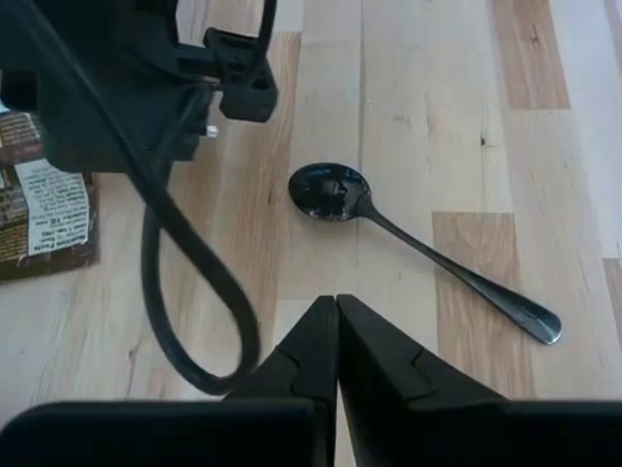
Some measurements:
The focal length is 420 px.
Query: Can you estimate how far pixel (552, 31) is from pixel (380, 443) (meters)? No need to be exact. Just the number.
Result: 0.33
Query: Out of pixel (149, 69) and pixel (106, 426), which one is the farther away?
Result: pixel (149, 69)
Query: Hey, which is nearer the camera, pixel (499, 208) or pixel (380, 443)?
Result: pixel (380, 443)
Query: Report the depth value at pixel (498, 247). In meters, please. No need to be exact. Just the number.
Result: 0.24
